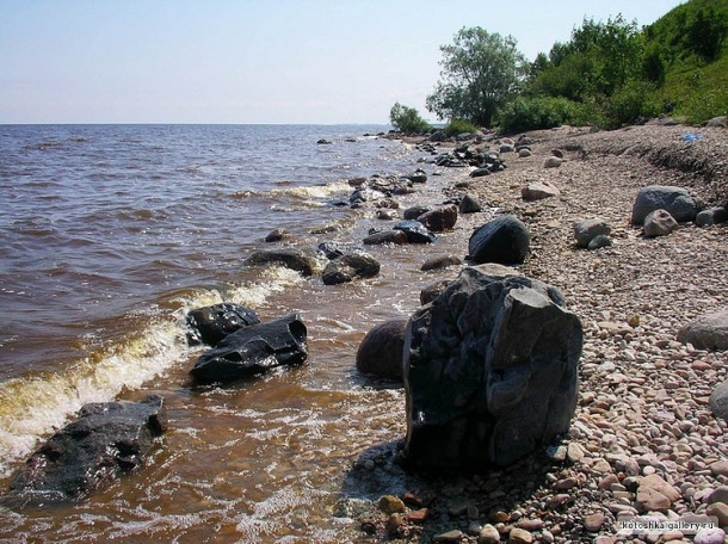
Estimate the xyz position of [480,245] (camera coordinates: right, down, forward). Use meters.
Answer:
(2.43, -0.56, 12.38)

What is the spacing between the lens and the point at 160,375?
7.86 m

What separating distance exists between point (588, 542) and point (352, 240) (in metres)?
12.6

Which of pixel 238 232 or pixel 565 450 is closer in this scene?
pixel 565 450

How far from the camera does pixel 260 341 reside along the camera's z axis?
7.95 m

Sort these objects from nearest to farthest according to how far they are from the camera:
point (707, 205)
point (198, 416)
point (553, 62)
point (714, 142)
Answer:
point (198, 416)
point (707, 205)
point (714, 142)
point (553, 62)

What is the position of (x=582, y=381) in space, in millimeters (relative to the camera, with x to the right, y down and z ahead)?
(2228, 1111, 6043)

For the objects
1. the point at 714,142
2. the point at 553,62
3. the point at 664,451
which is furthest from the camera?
the point at 553,62

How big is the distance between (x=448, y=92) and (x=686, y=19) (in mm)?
23395

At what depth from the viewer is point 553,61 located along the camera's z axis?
229 ft

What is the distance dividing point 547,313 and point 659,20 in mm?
65969

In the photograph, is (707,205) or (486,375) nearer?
(486,375)

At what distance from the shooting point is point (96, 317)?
950 centimetres

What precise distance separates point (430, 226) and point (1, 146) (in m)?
53.9

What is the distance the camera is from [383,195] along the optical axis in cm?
2450

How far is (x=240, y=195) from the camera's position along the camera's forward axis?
2447cm

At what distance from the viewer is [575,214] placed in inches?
568

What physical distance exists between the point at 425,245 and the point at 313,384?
8.35 meters

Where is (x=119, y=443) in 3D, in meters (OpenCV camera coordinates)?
(-2.32, 1.63, 5.64)

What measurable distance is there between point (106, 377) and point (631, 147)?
61.7 ft

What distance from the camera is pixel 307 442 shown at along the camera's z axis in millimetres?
5938

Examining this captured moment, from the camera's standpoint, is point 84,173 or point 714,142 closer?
point 714,142

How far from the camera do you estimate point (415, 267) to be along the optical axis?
12922 millimetres
